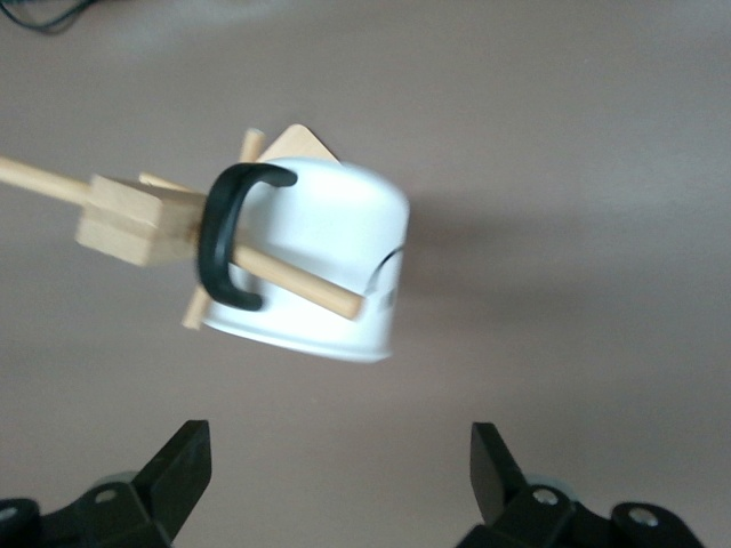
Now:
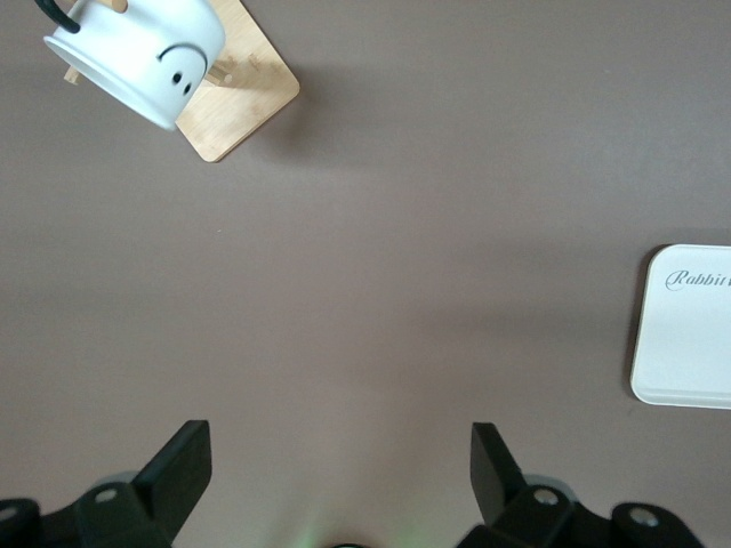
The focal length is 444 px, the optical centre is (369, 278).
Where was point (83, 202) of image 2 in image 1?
[147, 386]
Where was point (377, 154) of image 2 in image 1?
[497, 293]
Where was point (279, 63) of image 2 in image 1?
hidden
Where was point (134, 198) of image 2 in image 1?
[208, 374]
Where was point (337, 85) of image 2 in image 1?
[443, 221]
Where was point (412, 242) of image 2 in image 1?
[548, 388]
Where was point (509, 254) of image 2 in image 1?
[664, 387]
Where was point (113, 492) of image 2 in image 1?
on the gripper
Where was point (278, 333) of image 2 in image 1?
[396, 512]
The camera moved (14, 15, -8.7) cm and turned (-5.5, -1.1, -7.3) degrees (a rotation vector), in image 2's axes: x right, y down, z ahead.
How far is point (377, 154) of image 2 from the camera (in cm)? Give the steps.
Same point in image 1: (497, 293)
Lens distortion: small
Corrected for the turn = (497, 293) rotated by (5.5, 1.1, 7.3) degrees = (506, 267)
Disparity in x = 506 - 377 = 129 px
Pixels from centre = 506 - 369 = 137 px
Depth = (focal length · move right - pixels from centre · move ahead) / disparity = (444 · 14 - 137 · (-8.7)) / 129 = (6216 - (-1191.9)) / 129 = 7407.9 / 129 = 57.4 cm
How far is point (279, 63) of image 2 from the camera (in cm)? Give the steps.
Same point in image 1: hidden, so can't triangulate
Estimated depth ≈ 55.1 cm
